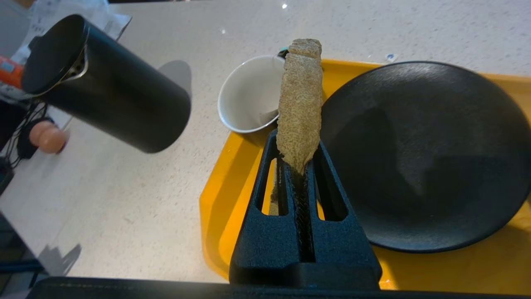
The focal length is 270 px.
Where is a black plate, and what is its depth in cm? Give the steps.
Location: (426, 133)
Edges: (394, 64), (475, 241)
Size in the image = √((475 - 394)² + (241 - 64)²) = 195 px
True size ≈ 18.7 cm
Depth = focal length · true size / size in the image = 270 · 18.7 / 195 = 25.9 cm
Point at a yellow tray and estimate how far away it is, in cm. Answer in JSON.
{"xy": [487, 267], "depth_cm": 21.7}
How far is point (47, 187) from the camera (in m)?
0.55
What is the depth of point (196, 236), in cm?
35.1
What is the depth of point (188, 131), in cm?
43.0
